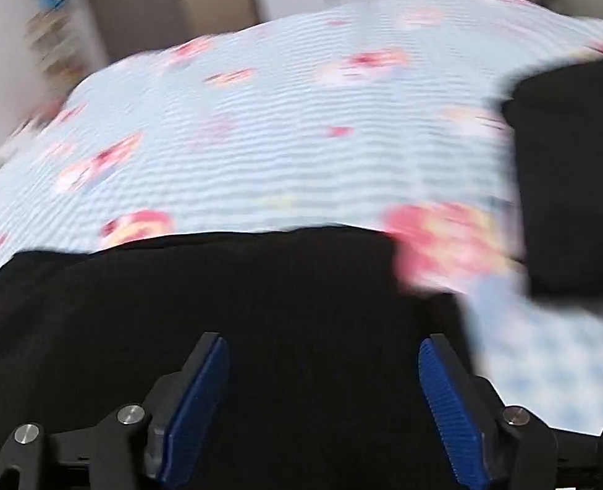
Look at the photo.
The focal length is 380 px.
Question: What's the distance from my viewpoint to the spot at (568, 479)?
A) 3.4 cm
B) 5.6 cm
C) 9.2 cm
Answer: B

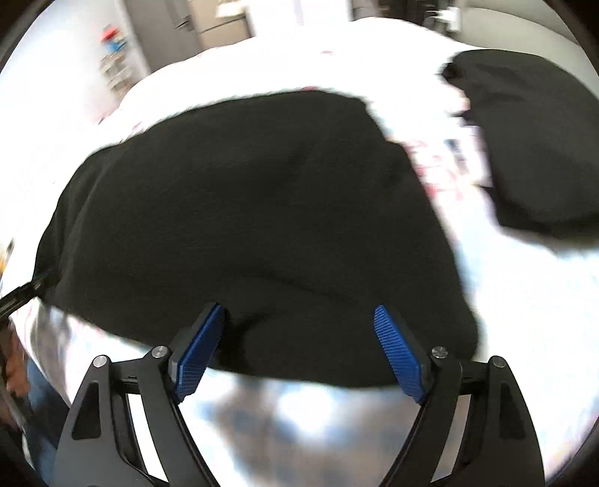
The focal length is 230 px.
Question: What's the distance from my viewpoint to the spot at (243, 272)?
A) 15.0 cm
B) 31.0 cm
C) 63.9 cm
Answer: A

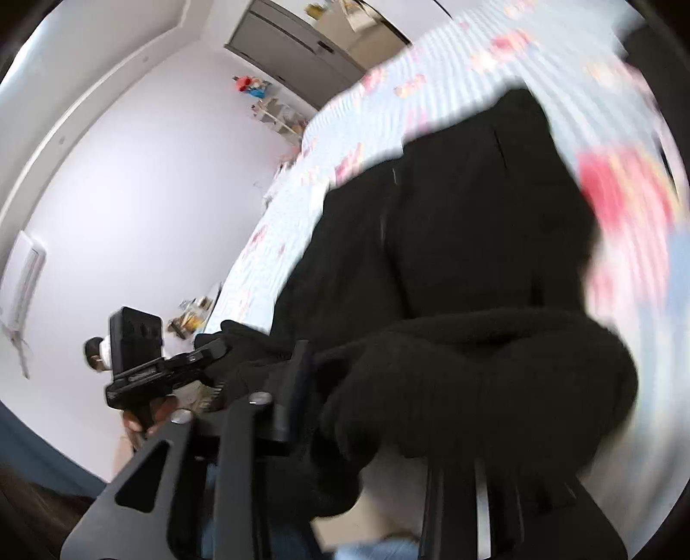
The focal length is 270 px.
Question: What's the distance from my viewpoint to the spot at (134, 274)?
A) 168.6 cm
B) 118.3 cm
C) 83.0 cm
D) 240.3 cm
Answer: A

